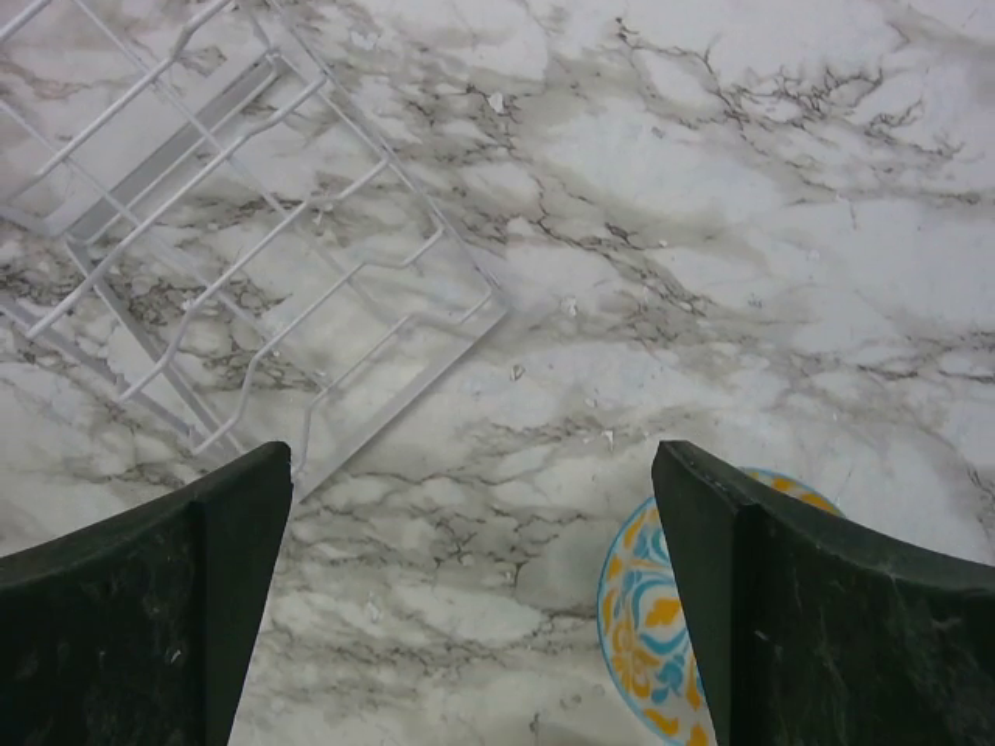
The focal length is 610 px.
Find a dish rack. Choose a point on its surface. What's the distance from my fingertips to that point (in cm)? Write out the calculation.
Where the fingertips would meet: at (472, 451), depth ≈ 14.9 cm
Dish rack: at (271, 288), depth ≈ 33.5 cm
Forward = object depth - fingertip depth = 33.5 - 14.9 = 18.6 cm
Right of the fingertips ≈ -11.9 cm
Down from the fingertips ≈ -6.6 cm
Straight-line distance = sqrt(forward^2 + right^2 + down^2) = sqrt(18.6^2 + (-11.9)^2 + (-6.6)^2) = 23.0 cm
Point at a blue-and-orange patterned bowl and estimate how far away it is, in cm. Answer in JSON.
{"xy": [647, 651], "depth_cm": 28.3}
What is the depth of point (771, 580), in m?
0.089
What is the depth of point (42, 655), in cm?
6.6
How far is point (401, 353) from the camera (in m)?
0.328
